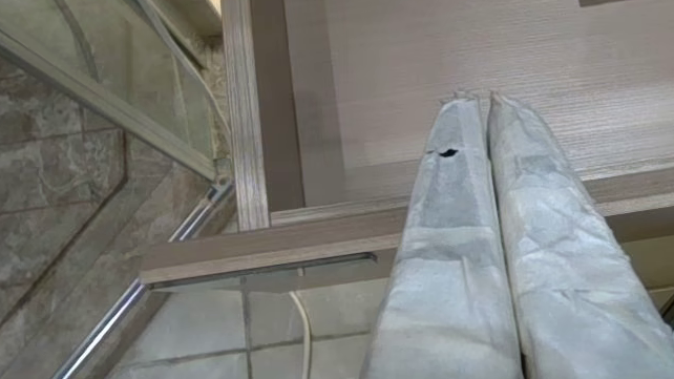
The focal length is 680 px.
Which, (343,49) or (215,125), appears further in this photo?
(215,125)

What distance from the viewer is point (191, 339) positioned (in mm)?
704

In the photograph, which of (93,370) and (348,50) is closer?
(348,50)

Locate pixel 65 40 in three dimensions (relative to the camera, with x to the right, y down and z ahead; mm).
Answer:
(-165, -92, 434)

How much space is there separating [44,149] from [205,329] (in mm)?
245

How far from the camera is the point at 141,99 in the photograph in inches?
21.07

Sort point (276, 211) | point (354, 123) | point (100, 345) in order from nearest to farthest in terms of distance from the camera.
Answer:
point (276, 211), point (354, 123), point (100, 345)

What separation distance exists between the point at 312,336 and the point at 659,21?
436mm

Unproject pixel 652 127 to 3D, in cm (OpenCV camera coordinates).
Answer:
(22.2, -4.4, 45.8)

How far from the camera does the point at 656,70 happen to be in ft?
1.522

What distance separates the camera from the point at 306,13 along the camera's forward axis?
0.504 metres

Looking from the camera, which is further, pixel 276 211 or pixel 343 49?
pixel 343 49

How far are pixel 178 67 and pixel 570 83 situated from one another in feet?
1.178

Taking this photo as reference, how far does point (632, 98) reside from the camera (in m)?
0.463

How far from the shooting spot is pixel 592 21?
1.560 ft

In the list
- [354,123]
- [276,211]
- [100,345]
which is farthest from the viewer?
[100,345]

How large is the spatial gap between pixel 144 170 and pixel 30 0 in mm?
324

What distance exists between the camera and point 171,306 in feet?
2.327

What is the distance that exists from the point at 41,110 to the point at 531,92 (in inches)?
20.53

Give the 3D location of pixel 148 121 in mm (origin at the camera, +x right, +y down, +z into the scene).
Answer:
(-144, -53, 540)

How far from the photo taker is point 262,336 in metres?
0.699

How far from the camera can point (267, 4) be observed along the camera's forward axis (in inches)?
17.33

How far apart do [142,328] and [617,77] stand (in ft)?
1.658
